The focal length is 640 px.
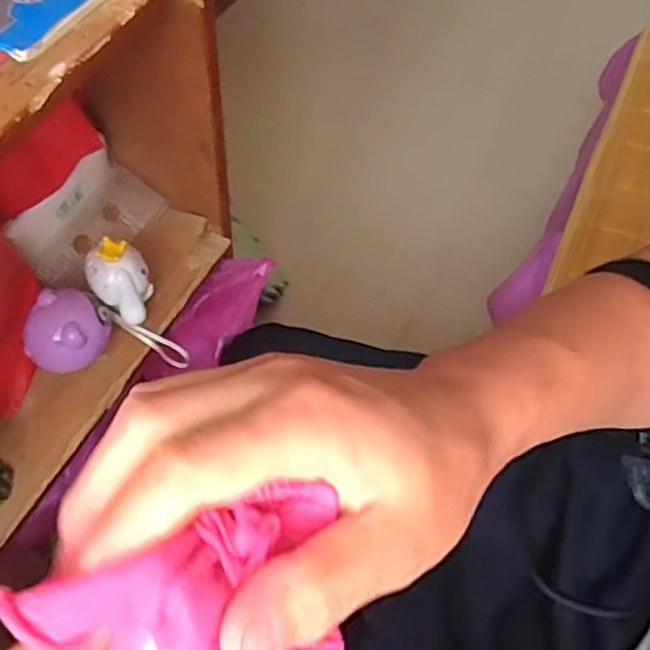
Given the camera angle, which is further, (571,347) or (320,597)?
(571,347)

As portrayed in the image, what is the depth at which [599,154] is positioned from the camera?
0.843 metres

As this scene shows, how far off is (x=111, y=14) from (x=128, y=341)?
0.323m

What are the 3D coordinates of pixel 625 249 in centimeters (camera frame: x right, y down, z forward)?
(35.4, -9.7, 80.4)

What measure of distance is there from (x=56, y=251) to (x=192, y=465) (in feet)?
1.472

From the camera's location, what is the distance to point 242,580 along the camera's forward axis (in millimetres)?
202

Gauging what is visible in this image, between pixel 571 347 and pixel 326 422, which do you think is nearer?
pixel 326 422

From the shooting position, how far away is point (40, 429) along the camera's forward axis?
54.8 centimetres

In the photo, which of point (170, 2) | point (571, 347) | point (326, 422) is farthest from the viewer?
point (170, 2)

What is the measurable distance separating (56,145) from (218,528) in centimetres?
42.3

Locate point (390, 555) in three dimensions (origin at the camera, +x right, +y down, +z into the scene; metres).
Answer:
(0.018, 0.069, 0.218)

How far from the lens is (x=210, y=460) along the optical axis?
19.7cm

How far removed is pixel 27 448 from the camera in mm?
542

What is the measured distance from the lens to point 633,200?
2.702ft

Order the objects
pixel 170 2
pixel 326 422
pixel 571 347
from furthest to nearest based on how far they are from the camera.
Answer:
pixel 170 2, pixel 571 347, pixel 326 422

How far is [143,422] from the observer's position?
0.694 ft

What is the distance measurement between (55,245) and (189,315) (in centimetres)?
15.2

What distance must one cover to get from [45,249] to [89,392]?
0.138m

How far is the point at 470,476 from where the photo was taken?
247 mm

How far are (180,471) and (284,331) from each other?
44.5 cm

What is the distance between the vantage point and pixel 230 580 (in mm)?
200

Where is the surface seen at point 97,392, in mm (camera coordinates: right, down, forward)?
(-202, 58, 559)

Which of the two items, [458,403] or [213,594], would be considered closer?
[213,594]
